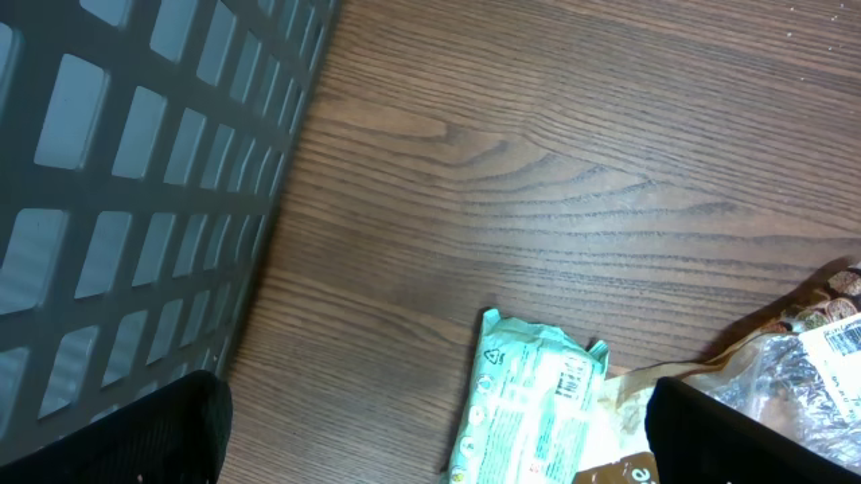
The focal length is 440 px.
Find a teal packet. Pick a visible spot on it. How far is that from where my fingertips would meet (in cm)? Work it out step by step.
Where the fingertips would meet: at (427, 397), depth ≈ 9.5 cm
Teal packet: at (536, 381), depth ≈ 25.7 cm
Ahead = object depth - fingertip depth = 25.7 - 9.5 = 16.2 cm
Right of the fingertips ≈ 6.2 cm
Down from the fingertips ≈ 4.8 cm
Total distance = sqrt(ahead^2 + right^2 + down^2) = sqrt(16.2^2 + 6.2^2 + 4.8^2) = 18.0 cm
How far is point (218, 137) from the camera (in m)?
0.19
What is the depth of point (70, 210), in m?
0.12
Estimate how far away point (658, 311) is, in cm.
27.4
